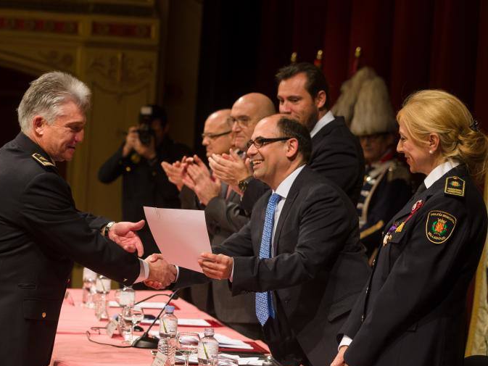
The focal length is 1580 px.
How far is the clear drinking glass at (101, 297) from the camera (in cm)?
641.0
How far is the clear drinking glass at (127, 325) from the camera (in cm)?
555.8
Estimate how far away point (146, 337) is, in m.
5.28
